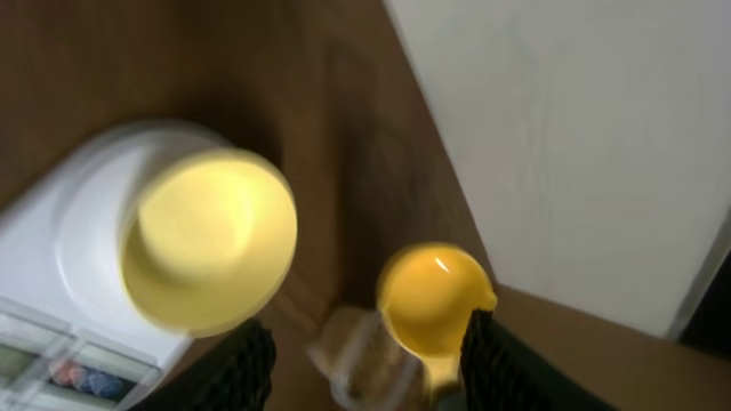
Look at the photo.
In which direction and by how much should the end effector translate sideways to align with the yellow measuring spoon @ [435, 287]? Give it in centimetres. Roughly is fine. Best guess: 4 cm to the right.
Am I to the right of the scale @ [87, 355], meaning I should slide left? Yes
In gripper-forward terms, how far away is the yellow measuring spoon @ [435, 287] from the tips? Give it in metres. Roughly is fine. It's 0.11 m.
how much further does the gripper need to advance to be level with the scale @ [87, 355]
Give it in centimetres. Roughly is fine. 11 cm.
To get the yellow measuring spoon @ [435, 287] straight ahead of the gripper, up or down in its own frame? Shift down.
